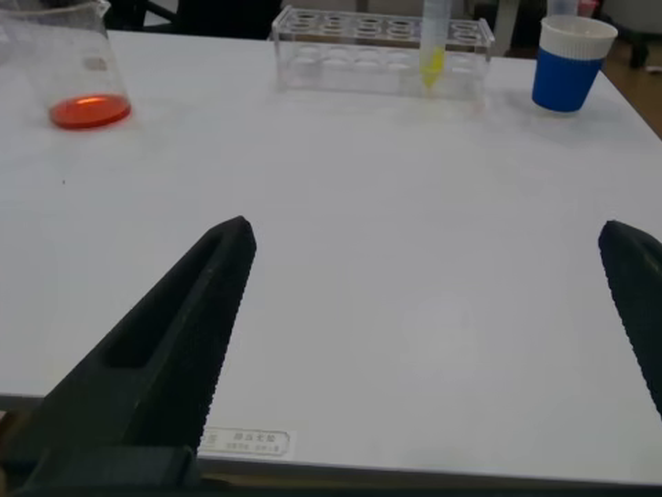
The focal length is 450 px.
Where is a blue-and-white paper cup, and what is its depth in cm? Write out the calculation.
Position in the image: (577, 42)
Edges: (538, 60), (598, 68)
Apparent size = √((598 - 538)² + (68 - 60)²) = 61 px
Actual size ≈ 6.2 cm
Depth = focal length · actual size / apparent size = 450 · 6.2 / 61 = 45.7 cm
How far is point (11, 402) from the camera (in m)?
0.23
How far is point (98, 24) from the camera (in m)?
0.39
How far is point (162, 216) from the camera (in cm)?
34.4
